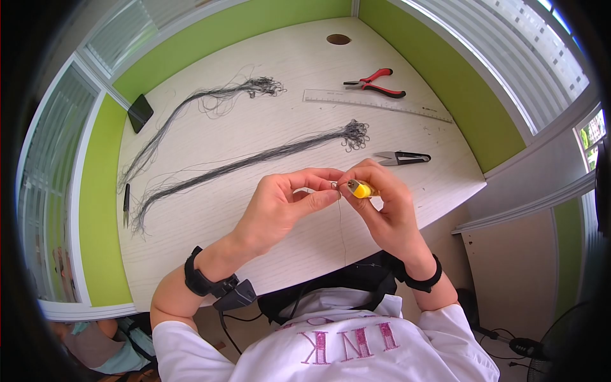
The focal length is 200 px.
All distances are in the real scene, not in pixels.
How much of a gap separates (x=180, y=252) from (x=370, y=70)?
51.3 centimetres

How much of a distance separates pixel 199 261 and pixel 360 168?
209mm

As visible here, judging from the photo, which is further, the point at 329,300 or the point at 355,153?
the point at 329,300

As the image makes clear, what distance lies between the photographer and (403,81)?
343mm

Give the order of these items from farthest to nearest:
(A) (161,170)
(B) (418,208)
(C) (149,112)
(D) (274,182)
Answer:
(C) (149,112), (A) (161,170), (B) (418,208), (D) (274,182)

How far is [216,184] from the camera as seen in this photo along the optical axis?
0.296 m

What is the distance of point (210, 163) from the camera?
308 mm

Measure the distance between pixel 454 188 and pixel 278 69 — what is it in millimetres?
418

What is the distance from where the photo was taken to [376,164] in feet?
0.671

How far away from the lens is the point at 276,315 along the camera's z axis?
38.9 centimetres

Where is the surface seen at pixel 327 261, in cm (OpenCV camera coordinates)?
(1.8, 10.4, 26.0)

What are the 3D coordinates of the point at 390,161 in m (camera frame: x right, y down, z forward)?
(0.121, -0.041, 0.292)

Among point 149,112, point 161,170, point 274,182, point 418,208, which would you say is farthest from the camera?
point 149,112

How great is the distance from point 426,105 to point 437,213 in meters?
0.216

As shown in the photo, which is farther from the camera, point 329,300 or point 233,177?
point 329,300

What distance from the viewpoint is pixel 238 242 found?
177mm

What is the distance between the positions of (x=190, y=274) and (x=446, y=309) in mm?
380

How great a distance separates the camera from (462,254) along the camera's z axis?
839 mm

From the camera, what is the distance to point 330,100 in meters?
0.331

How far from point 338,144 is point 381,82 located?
17.8 centimetres

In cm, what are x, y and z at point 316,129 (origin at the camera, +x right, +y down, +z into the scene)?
(0.3, -9.6, 31.4)

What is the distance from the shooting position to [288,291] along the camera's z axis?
0.414 metres
